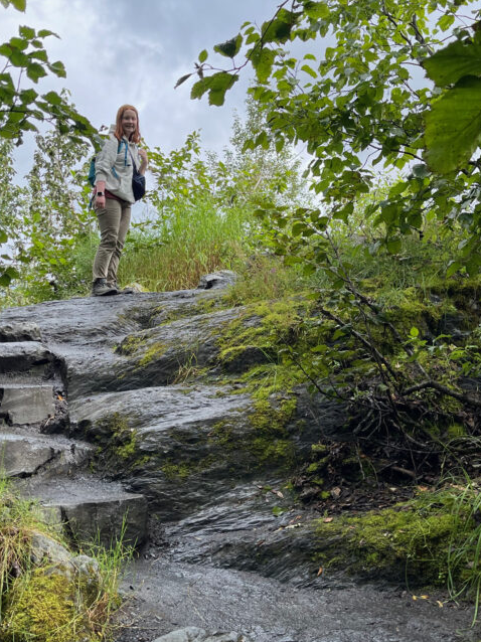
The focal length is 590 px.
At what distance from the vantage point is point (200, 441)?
14.9 feet

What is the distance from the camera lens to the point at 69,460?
4.74 metres

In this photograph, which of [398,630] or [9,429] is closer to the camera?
[398,630]

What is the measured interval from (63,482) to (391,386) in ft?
8.44

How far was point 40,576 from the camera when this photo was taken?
3085mm

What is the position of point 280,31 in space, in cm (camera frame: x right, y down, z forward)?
(9, -62, 126)

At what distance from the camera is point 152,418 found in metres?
4.91

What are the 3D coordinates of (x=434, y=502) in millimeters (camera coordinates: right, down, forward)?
(1110, 1041, 3469)

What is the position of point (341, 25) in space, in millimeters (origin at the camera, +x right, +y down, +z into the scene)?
(509, -1491, 2967)

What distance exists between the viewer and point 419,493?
3641mm

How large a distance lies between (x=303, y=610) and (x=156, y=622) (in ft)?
2.59

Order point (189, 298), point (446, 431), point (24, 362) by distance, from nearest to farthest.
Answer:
point (446, 431)
point (24, 362)
point (189, 298)

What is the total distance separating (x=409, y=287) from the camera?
5059 millimetres

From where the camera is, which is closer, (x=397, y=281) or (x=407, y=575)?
(x=407, y=575)

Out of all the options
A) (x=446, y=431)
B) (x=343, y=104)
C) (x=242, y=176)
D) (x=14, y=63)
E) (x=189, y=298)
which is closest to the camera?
(x=14, y=63)

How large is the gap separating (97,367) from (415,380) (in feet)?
10.8

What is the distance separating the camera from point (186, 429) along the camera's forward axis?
4.63 m

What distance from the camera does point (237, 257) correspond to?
843 centimetres

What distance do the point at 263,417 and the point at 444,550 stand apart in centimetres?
171

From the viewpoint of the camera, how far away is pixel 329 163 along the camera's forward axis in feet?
8.73

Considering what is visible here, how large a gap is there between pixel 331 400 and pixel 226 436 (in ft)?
2.74

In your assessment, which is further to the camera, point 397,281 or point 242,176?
point 242,176

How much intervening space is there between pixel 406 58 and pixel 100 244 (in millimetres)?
6504
